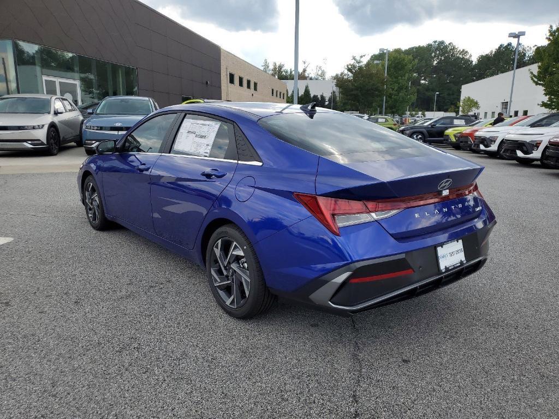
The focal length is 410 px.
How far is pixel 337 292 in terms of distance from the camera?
7.51 feet

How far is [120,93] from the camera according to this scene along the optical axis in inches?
974

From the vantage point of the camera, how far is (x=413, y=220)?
2.37m

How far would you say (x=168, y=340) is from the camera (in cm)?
269

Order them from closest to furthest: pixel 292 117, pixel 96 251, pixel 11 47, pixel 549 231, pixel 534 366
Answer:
pixel 534 366, pixel 292 117, pixel 96 251, pixel 549 231, pixel 11 47

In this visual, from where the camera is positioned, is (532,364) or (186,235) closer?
(532,364)

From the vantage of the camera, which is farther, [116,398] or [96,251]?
[96,251]

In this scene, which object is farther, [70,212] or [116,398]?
[70,212]

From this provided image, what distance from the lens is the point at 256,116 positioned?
3066 millimetres

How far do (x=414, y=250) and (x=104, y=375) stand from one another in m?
1.88

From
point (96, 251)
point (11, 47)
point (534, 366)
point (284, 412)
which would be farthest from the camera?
point (11, 47)

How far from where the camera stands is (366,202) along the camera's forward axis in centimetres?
228

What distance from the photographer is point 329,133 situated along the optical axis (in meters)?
3.06

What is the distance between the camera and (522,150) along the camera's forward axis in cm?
1180

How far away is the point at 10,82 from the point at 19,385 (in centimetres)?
1874

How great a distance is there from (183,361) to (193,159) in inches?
61.2

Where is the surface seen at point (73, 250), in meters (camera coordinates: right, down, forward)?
(-2.17, 0.44, 4.38)

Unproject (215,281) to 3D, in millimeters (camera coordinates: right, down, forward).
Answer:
(-479, 536, 3092)

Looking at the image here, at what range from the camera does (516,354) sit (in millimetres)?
2541

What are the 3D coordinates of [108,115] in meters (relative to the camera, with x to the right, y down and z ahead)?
(-4.81, -2.66, 11.68)

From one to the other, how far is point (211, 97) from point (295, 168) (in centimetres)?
3872

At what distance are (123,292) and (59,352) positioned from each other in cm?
90

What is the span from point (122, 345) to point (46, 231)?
313cm
